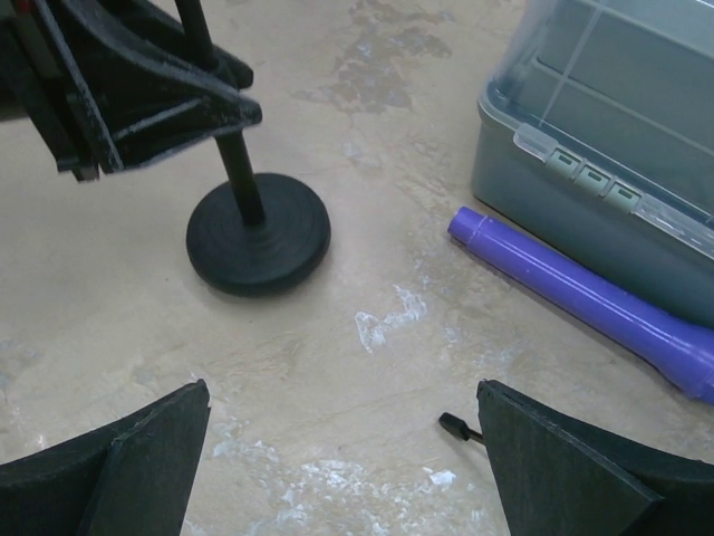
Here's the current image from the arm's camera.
**Could you check if the spot at pixel (515,458) is closer to the camera than 50 mm? True or false?**
False.

**How far is the spot at pixel (565,366) from the spot at pixel (532,144), in millimetres?**
163 mm.

**Now determine: the spot at pixel (383,82) or the spot at pixel (126,386), which is farther from the camera?**
The spot at pixel (383,82).

**Is the spot at pixel (304,299) nearer the camera than the spot at pixel (532,144), or is it the reverse?**
The spot at pixel (532,144).

**Looking at this photo, what's the depth of the spot at pixel (530,246), in millimetres?**
365 mm.

